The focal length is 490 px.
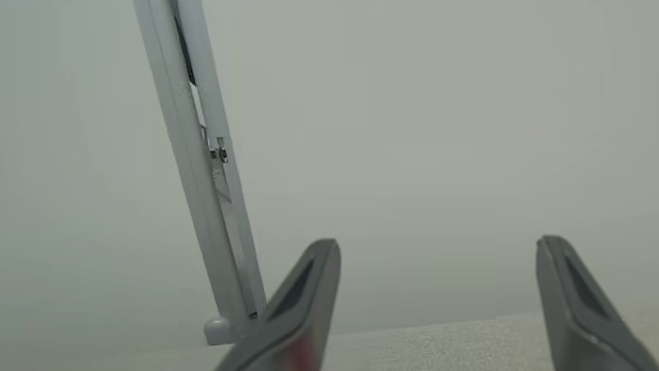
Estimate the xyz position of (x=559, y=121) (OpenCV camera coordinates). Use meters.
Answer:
(0.294, -0.086, 0.595)

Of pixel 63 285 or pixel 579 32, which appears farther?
pixel 63 285

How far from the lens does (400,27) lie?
0.604 meters

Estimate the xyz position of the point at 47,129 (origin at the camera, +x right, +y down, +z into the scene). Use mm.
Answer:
(-357, -72, 716)

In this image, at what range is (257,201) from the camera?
71.2 centimetres

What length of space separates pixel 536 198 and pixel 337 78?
1.010ft

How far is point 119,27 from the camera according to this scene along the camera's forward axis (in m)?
0.660

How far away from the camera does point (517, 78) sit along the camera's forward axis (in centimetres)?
59.2

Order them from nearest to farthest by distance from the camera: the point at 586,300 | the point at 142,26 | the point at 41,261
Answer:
the point at 586,300 < the point at 142,26 < the point at 41,261

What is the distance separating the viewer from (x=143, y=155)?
706 mm

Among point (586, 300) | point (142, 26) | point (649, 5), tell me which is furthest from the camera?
point (142, 26)

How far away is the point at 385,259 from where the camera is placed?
70.3 centimetres

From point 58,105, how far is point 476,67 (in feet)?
1.746

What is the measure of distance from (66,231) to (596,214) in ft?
2.412

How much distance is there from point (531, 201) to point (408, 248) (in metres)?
0.187

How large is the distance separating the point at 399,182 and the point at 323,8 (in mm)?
237

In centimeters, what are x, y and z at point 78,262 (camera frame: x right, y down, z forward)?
(-35.0, 11.1, 77.3)

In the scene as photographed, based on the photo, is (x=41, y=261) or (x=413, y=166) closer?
(x=413, y=166)

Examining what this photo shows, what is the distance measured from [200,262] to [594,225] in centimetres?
55.9

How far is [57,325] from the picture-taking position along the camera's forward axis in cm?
81.4

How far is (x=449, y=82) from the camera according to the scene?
0.610 meters

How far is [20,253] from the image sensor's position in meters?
0.784

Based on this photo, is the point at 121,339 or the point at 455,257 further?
the point at 121,339
